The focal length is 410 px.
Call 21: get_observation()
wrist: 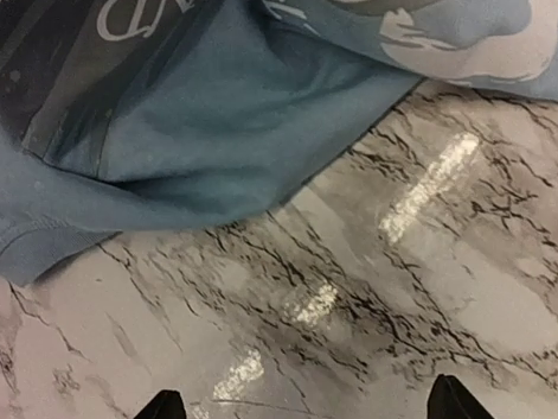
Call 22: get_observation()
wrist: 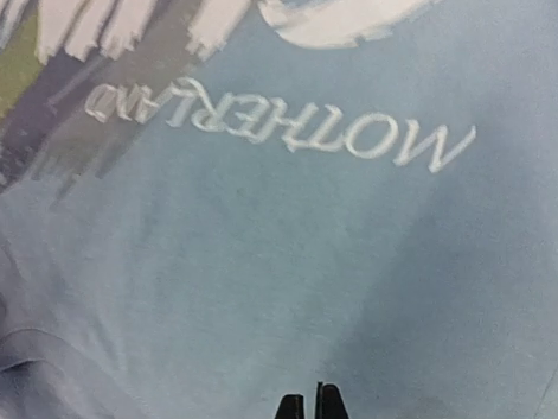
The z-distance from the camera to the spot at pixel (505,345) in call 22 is 11.3 centimeters.
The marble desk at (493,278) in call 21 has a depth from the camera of 12.6 centimeters.
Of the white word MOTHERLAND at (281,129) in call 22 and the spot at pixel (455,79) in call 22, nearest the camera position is the spot at pixel (455,79) in call 22.
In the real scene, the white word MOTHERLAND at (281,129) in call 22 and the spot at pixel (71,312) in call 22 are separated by 13.9 centimeters, point to point.
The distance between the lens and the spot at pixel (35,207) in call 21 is 12.4 centimeters.
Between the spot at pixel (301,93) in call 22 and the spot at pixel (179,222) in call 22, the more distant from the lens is the spot at pixel (179,222) in call 22.
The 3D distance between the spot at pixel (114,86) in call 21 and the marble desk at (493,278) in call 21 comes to 13.7 centimeters.
